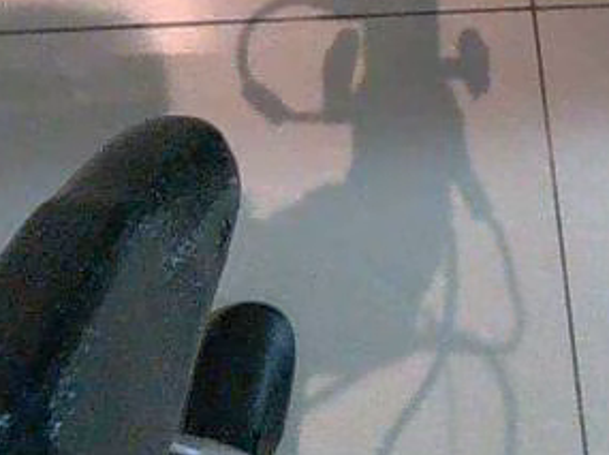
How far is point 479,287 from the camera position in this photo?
675mm

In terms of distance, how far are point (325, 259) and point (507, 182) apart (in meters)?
0.15

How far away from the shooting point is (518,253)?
67.3 cm

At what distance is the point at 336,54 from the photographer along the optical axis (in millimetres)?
671

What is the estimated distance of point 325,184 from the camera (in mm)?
669

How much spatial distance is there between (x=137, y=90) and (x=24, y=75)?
3.19 inches

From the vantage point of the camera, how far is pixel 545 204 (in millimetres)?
675

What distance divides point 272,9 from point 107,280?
2.041 feet

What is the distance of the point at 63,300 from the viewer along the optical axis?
6.9cm

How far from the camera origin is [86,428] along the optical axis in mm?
69

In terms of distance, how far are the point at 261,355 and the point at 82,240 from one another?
1.908ft

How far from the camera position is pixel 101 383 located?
0.232 ft

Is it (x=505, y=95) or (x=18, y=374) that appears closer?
(x=18, y=374)

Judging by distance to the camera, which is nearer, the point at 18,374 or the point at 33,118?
the point at 18,374

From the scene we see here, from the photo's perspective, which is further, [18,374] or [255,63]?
[255,63]

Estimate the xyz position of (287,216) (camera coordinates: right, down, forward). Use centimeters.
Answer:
(-1.2, -0.9, 66.8)

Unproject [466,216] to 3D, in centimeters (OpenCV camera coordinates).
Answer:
(12.7, -0.8, 67.2)

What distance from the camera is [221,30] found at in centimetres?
66.8

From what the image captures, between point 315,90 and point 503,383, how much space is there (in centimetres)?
27.0

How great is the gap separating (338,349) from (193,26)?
0.27 metres

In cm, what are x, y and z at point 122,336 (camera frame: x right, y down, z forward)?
(-1.4, 0.8, 7.4)
